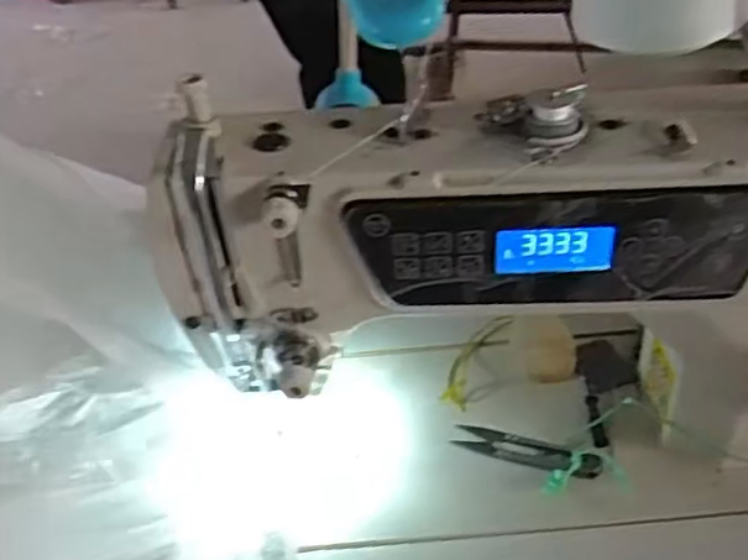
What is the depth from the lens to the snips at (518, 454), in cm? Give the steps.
Opposite edges: (456, 439), (600, 473)
Actual size across the view ≈ 9.7 cm
Size in pixels = √((600 − 456)² + (473 − 439)²) = 148 px
Focal length ≈ 800 px
Distance = focal length × actual size ÷ size in pixels = 800 × 9.7 ÷ 148 = 52.4 cm
